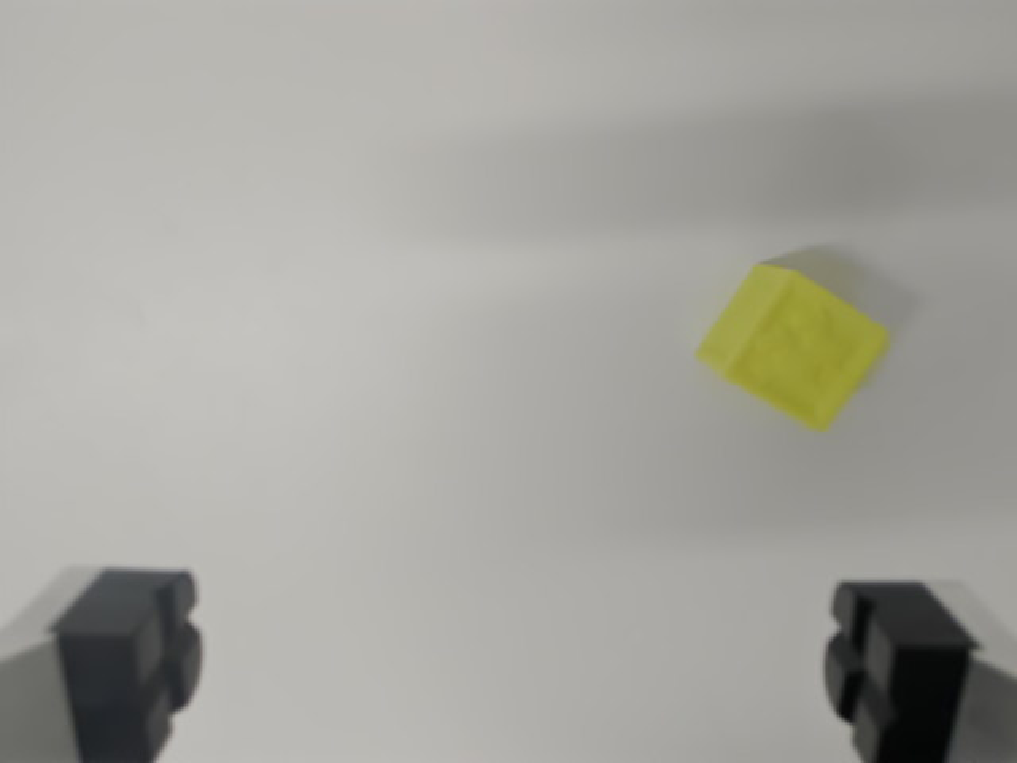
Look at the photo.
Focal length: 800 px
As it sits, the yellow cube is 5cm tall.
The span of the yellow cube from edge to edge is 7cm.
